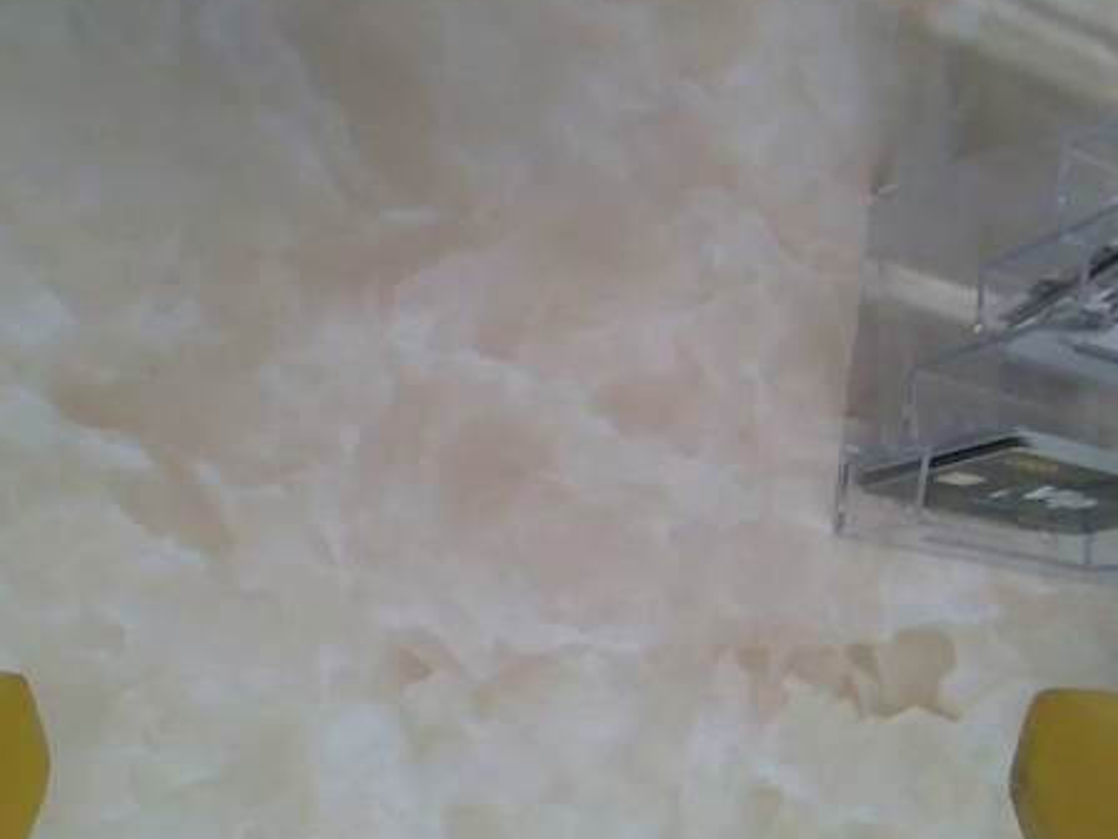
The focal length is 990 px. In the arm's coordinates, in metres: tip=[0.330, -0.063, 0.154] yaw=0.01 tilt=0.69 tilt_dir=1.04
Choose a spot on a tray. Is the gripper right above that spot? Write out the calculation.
Tray: at (1089, 393)
Going straight down, the gripper lands at: (283, 593)
Error right in the image ≈ 0.206 m
Error up in the image ≈ 0.052 m
Image right, in the arm's axes = (cos(yaw), sin(yaw)) = (cos(0.01), sin(0.01)) = (1.000, 0.010)
Image up, in the arm's axes = (-sin(yaw), cos(yaw)) = (-0.010, 1.000)
Move = error right × image right + error up × image up = 0.206 × (1.000, 0.010) + 0.052 × (-0.010, 1.000) = (0.205, 0.054) m
Target = tip + move = (0.330, -0.063) + (0.205, 0.054) = (0.535, -0.009) m
Length of the move = √(0.205² + 0.054²) = 0.212 m
Lined up (within 0.02 m)? 0.212 ≥ 0.02, so no
